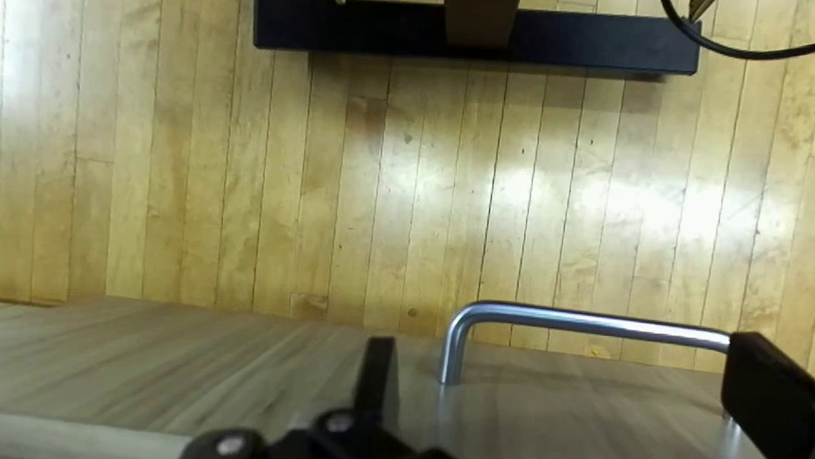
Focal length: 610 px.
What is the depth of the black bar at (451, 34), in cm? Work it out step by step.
Real span ≈ 60.7 cm
Edges: (254, 23), (698, 49)
Apparent span = √((698 − 254)² + (49 − 23)²) = 445 px
Distance from the camera = focal length × real span / apparent span = 610 × 60.7 / 445 = 83.2 cm
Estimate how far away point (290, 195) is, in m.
0.943
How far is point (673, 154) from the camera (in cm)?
92.5
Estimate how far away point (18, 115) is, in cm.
93.3
